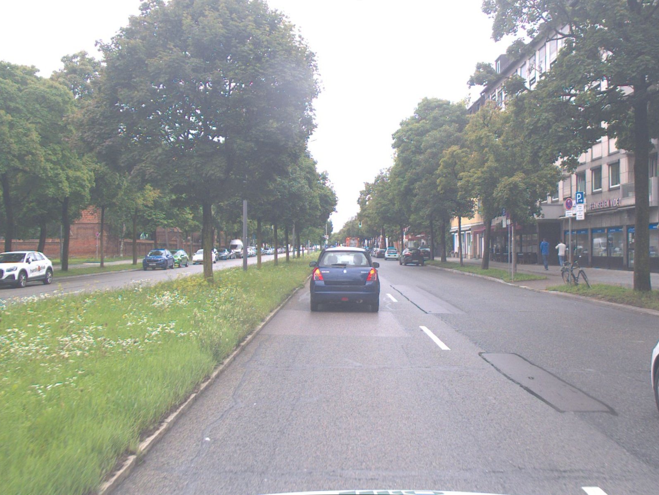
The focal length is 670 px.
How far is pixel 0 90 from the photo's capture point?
1245 inches

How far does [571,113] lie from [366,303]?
8.71 m

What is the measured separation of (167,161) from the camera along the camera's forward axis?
19034 mm

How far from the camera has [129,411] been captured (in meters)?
5.09

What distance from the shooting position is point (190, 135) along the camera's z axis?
20.4 metres

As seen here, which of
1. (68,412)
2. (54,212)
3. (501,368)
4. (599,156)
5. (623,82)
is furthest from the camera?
(54,212)

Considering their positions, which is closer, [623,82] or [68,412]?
[68,412]

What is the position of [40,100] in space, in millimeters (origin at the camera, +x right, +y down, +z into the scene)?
(-15166, -7323, 35500)

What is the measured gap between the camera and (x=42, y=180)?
108ft

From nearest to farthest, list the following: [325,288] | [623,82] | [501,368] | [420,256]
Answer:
[501,368]
[325,288]
[623,82]
[420,256]

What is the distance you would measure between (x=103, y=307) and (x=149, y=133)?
446 inches

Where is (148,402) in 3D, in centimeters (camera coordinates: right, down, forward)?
(-144, 118, 539)

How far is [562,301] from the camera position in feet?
63.4

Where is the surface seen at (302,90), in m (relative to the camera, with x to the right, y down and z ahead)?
(-0.76, -4.19, 18.59)

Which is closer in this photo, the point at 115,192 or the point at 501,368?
the point at 501,368

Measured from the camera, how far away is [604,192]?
36.8 metres

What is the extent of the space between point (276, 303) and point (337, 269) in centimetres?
172

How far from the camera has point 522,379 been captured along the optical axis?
7798 millimetres

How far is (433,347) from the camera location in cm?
1032

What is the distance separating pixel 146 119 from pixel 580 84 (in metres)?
11.6

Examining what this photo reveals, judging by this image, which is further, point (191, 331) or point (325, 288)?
point (325, 288)

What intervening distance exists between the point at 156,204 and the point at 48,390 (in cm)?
5812

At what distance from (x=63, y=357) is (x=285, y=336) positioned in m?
4.71
